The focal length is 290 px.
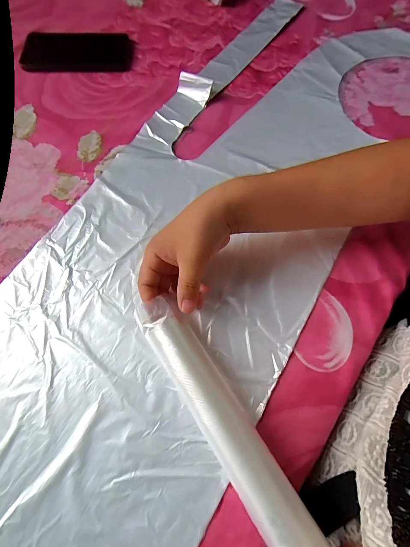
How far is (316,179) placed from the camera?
263mm

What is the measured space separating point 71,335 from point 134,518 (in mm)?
172

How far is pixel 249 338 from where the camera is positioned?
0.984 feet

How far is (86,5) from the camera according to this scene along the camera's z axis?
503 mm

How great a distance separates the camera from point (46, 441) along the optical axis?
0.268 meters

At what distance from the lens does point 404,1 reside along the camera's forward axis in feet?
1.592

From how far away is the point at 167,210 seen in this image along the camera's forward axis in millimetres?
353

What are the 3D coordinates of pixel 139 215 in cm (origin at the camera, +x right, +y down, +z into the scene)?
(-7.9, -7.0, 35.1)

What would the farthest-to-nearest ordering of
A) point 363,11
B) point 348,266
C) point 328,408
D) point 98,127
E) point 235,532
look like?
point 363,11 > point 98,127 > point 348,266 > point 328,408 > point 235,532

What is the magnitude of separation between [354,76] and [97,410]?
557 mm

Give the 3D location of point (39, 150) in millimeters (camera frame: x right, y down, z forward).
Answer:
(-221, -165, 387)

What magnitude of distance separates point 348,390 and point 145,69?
1.686 feet

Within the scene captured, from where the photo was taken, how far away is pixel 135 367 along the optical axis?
28.9 cm

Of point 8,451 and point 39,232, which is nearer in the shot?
point 8,451

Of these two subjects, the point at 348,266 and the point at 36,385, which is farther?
the point at 348,266

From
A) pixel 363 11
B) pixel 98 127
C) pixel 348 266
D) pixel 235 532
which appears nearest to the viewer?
pixel 235 532

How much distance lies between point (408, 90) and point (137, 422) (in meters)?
0.562

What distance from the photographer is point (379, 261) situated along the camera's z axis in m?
0.329

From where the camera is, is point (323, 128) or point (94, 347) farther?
point (323, 128)

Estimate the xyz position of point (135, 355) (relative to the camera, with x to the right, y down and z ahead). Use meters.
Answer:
(-0.071, 0.082, 0.293)

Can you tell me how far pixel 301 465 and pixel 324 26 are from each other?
2.065 feet

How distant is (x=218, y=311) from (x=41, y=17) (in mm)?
598

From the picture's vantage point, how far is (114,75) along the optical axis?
440 millimetres
